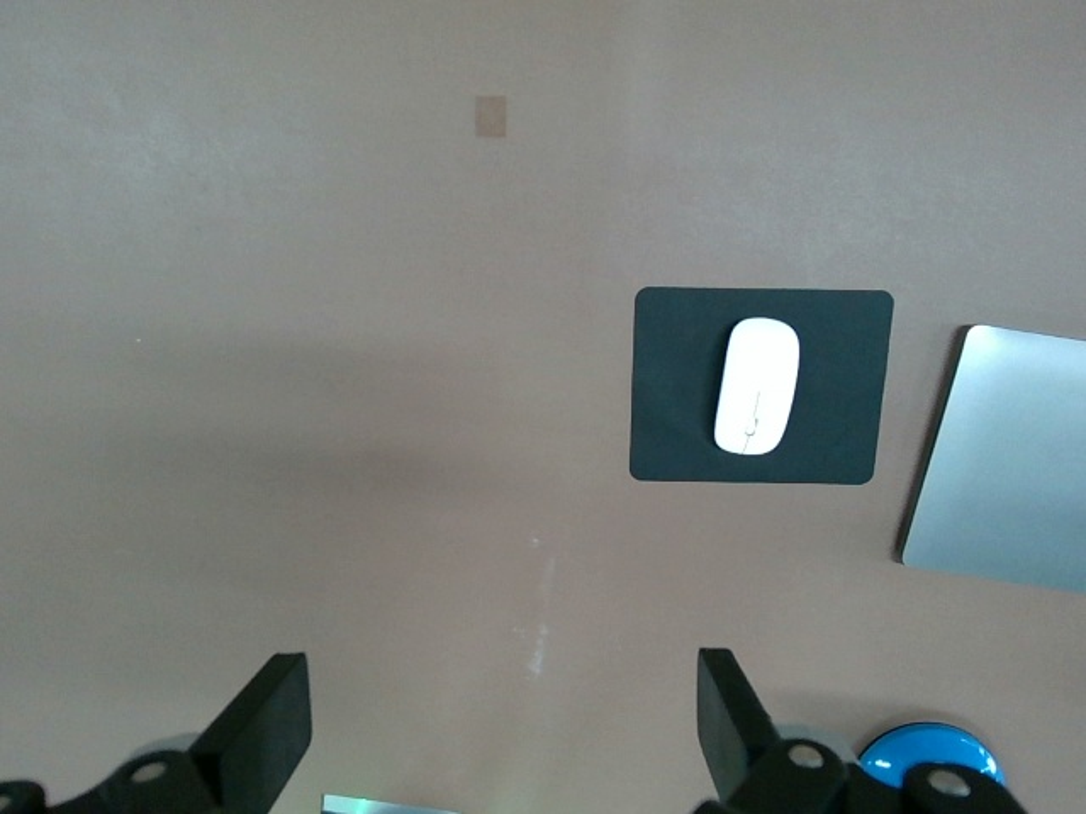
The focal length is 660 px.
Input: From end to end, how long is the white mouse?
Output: Around 4 inches
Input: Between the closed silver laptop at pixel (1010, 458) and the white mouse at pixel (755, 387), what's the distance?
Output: Around 9 inches
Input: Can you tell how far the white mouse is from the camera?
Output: Around 21 inches
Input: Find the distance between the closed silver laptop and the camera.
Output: Around 22 inches
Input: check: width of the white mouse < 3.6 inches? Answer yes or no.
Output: Yes
